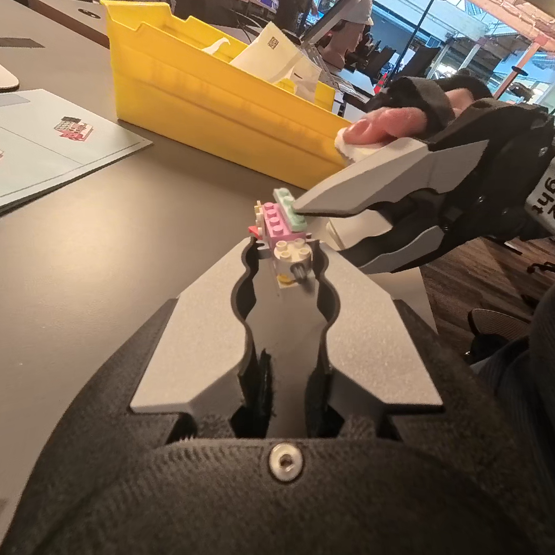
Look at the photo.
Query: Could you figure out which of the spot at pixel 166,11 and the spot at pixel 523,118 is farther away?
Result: spot at pixel 166,11
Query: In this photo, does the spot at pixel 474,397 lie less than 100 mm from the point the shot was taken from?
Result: yes
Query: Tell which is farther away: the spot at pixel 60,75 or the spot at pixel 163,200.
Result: spot at pixel 60,75
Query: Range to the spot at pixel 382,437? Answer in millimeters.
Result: 66
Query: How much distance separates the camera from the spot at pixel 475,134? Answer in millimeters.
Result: 125
